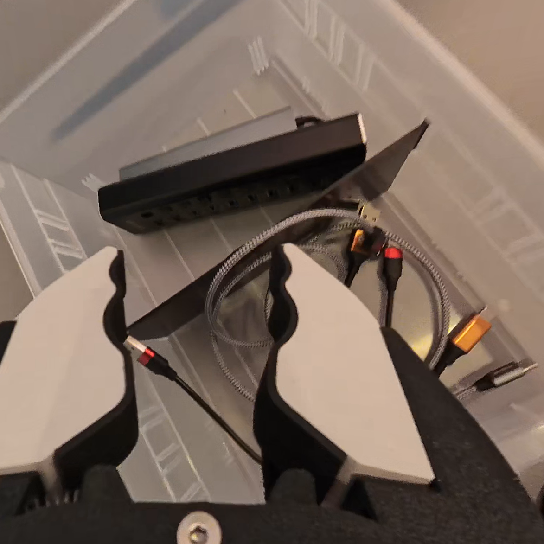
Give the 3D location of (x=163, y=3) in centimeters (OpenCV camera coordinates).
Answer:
(-6.2, -14.9, 20.0)

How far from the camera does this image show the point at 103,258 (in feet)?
0.35

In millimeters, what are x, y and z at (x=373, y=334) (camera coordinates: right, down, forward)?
(22, 15, 95)

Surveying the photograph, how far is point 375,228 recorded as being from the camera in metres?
0.23

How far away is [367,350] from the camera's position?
90 millimetres

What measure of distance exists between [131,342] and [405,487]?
169 mm

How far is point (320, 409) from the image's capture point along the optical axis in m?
0.07

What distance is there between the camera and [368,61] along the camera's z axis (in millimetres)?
201

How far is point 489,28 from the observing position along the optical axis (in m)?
0.27

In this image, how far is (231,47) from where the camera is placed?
0.25 meters

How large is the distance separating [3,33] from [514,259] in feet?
1.52

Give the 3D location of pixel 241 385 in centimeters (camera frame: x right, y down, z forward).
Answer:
(-2.4, 7.7, 25.5)

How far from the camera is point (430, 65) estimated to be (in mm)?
169

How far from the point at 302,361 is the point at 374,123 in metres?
0.18

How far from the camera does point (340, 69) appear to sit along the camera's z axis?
22.6 centimetres
